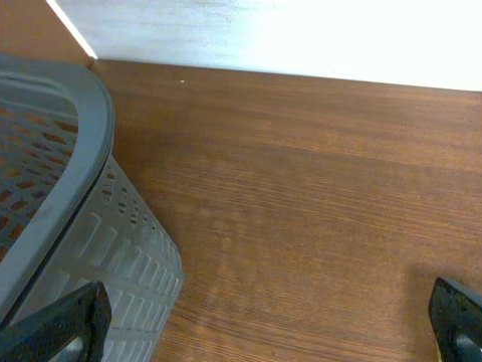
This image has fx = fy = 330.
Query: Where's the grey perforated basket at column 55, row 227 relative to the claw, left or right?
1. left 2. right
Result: 1
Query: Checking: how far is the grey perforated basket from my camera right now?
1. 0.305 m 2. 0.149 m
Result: 2
